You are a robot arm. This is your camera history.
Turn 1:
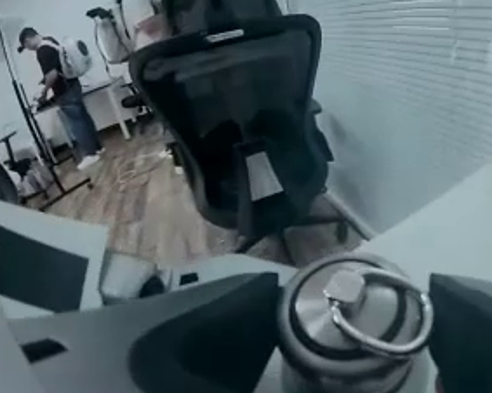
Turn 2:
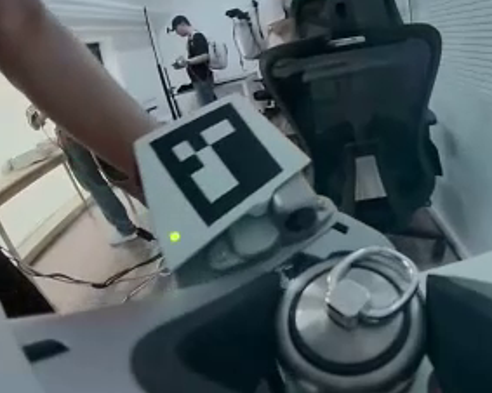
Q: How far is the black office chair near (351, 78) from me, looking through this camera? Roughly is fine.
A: Close to 23 inches.
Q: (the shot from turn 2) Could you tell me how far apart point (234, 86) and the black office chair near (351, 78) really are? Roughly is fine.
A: Around 138 inches.
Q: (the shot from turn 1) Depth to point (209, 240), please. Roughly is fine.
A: Depth: 61 inches.
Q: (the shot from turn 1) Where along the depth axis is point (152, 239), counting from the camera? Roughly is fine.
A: Somewhere near 68 inches.
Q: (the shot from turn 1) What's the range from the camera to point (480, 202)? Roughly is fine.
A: It's roughly 9 inches from the lens.
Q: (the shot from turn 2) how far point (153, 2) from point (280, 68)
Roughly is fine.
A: Roughly 172 inches in a straight line.
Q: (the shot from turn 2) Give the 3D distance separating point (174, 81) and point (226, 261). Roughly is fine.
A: My estimate is 180 inches.
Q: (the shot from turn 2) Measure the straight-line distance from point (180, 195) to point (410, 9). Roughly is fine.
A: The distance is about 50 inches.
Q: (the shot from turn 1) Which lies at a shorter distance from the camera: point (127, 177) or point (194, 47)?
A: It looks like point (194, 47) is nearer.
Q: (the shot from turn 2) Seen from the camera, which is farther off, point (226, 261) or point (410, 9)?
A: Point (410, 9) is farther.
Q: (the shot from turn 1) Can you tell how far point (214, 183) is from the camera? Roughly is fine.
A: Point (214, 183) sits about 34 inches away.
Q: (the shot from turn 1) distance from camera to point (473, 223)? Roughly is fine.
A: Looks like 8 inches.
